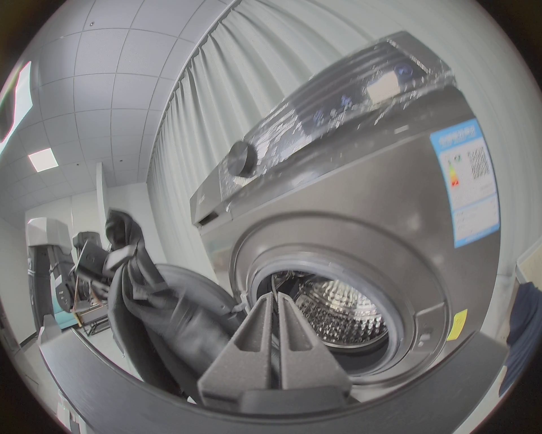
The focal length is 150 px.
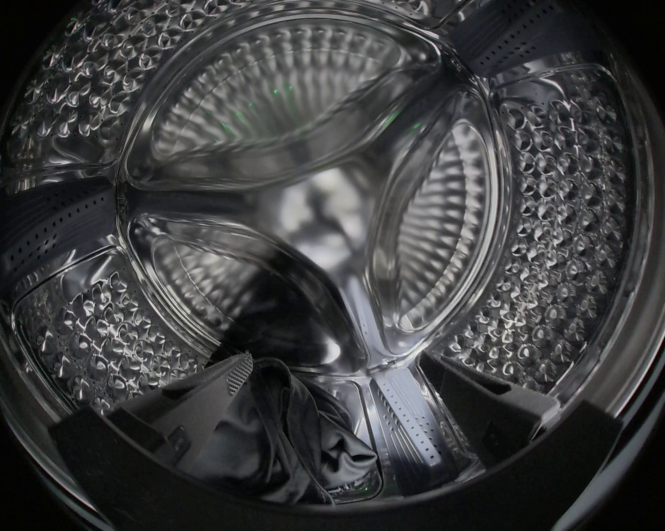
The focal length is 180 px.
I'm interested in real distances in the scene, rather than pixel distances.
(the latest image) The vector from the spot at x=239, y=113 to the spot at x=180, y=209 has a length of 10.9 cm.
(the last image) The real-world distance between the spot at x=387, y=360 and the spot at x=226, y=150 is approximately 32.9 cm.
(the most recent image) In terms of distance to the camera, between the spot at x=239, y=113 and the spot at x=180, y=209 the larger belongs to the spot at x=180, y=209.
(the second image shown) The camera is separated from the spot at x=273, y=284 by 18.4 cm.
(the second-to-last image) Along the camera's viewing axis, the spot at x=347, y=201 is 14.9 cm out.
